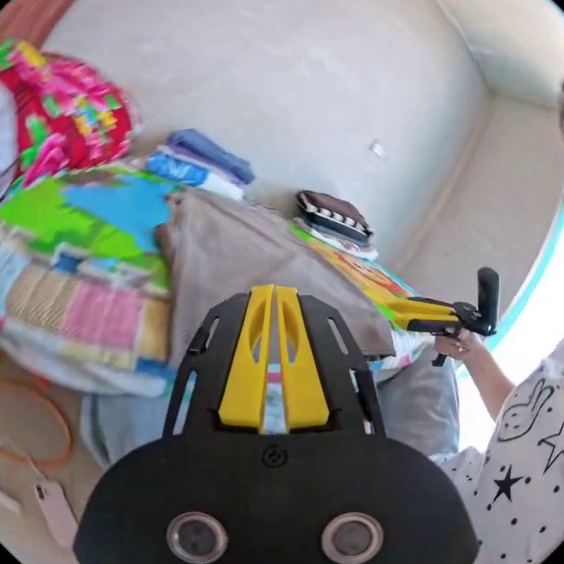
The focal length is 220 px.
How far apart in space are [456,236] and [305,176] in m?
1.671

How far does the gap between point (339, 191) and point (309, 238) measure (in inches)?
27.96

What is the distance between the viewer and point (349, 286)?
1.770 ft

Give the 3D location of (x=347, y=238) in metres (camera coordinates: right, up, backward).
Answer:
(0.365, 0.245, -1.172)

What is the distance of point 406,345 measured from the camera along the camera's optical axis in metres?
0.534

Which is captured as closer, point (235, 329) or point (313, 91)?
point (235, 329)

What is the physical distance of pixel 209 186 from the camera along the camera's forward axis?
80.6 cm

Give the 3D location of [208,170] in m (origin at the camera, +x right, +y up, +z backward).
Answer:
(-0.302, 0.462, -0.803)

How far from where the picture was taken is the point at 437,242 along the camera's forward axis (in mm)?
1903

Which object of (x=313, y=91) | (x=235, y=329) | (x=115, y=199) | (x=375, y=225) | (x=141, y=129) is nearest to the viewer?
(x=235, y=329)

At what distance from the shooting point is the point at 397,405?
50.7cm

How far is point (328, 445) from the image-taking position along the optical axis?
0.153ft

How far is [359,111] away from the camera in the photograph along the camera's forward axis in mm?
1153

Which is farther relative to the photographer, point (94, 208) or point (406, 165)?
point (406, 165)

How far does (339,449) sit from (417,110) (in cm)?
216.9

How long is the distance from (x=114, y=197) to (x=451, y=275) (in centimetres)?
239.6

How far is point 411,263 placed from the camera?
207.8 centimetres

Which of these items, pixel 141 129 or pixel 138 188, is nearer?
pixel 138 188

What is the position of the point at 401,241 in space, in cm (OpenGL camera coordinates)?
(120.5, 41.1, -198.3)

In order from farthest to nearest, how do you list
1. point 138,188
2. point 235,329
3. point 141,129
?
1. point 141,129
2. point 138,188
3. point 235,329

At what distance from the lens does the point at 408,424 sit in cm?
43.5

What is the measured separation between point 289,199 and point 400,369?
1.182 metres

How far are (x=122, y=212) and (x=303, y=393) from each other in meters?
0.420
